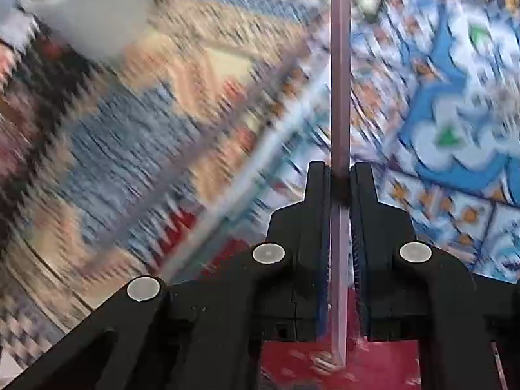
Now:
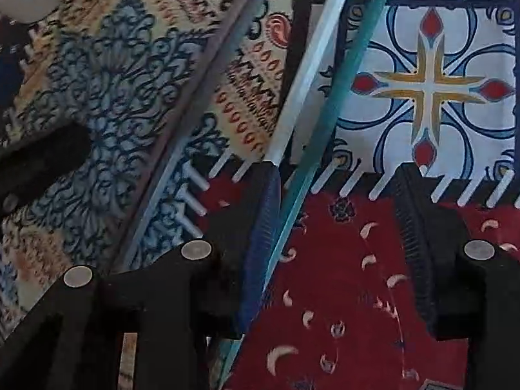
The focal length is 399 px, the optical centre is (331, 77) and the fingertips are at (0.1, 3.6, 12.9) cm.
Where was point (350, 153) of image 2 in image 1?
[257, 220]
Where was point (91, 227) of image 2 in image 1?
[102, 214]
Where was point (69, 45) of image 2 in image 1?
[118, 93]
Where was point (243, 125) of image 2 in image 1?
[209, 187]
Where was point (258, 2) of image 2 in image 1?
[239, 118]
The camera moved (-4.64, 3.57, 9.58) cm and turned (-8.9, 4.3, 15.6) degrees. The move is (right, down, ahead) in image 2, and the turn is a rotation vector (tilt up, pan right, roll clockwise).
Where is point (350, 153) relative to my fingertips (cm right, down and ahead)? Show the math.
In image 1: (257, 220)
Lens distortion: small
Corrected for the turn = (257, 220) rotated by (8.9, -4.3, -15.6) degrees = (262, 173)
Parallax in x = 262 - 350 = -88 px
Pixels from centre = 262 - 331 = -69 px
Depth = (focal length · move right - pixels from centre · move ahead) / parallax = (399 · (-4.64) - (-69) · 9.58) / (-88) = (-1851.36 - (-661.02)) / (-88) = -1190.34 / (-88) = 13.5 cm
Right of the camera = (x - centre x) · depth / focal length = (350 - 331) · 13.5 / 399 = 0.6 cm
Down from the camera = (y - centre y) · depth / focal length = (153 - 77) · 13.5 / 399 = 2.6 cm
From the fingertips = (right, down, depth) - fingertips = (0.6, 2.6, 13.5) - (0.1, 3.6, 12.9) = (0.5, -1.0, 0.6) cm
Between the fingers? maybe
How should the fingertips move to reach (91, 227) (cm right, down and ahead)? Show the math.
In image 1: (102, 214)
Lens distortion: too large to triangulate
Depth ≈ 14.7 cm
Right of the camera ≈ -10.8 cm
Down from the camera ≈ 6.8 cm
From the fingertips = (right, down, depth) - fingertips = (-10.8, 6.8, 14.7) - (0.1, 3.6, 12.9) = (-10.9, 3.2, 1.8) cm
Between the fingers? no
